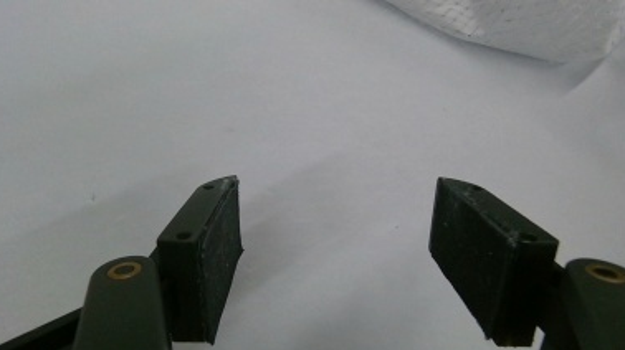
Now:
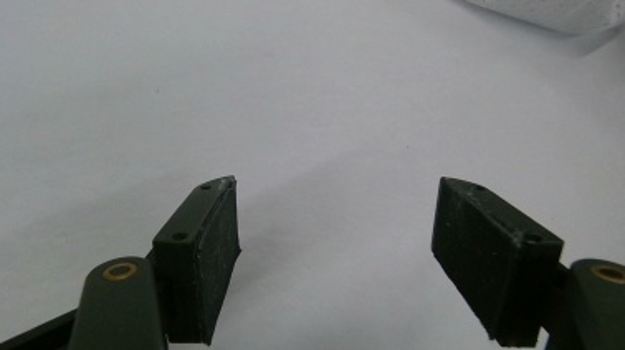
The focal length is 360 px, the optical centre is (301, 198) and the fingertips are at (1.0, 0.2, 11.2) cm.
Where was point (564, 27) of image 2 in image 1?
[555, 57]
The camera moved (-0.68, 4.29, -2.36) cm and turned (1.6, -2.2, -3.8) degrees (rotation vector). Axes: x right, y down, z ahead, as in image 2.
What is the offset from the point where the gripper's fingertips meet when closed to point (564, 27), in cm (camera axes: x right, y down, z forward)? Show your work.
Match in image 1: (555, 57)
Lens distortion: small
Without the rotation = (555, 57) rotated by (-1.6, 2.2, 3.8) degrees = (582, 82)
Shift in y = 82 − 27 = 55 px
Pixels from centre = 82 − 198 = -116 px
Depth = (focal length × move down − pixels from centre × move ahead) / shift = (360 × 4.29 − (-116) × (-2.36)) / 55 = (1544.4 − 273.76) / 55 = 1270.64 / 55 = 23.1 cm
Right of the camera ≈ 17.1 cm
Down from the camera ≈ -11.1 cm
Offset = (right, down, depth) − fingertips = (17.1, -11.1, 23.1) − (1.0, 0.2, 11.2) = (16.1, -11.3, 11.9) cm
Between the fingers? no
